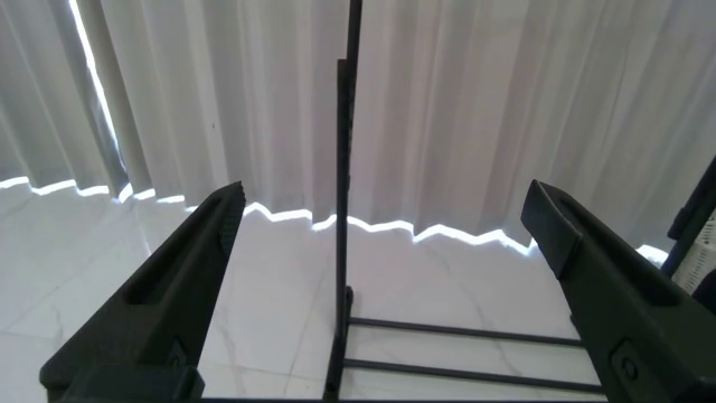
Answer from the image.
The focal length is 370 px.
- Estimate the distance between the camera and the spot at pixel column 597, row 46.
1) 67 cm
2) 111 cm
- 2
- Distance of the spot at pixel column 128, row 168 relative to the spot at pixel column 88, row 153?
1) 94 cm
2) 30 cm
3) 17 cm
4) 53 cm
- 3
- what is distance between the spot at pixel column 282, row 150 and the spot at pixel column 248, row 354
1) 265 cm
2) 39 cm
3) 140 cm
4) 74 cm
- 4
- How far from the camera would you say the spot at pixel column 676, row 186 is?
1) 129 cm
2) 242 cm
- 1
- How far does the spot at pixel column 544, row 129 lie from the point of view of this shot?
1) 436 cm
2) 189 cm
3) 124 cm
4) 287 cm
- 3
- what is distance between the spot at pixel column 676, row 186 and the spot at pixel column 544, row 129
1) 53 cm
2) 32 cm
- 1
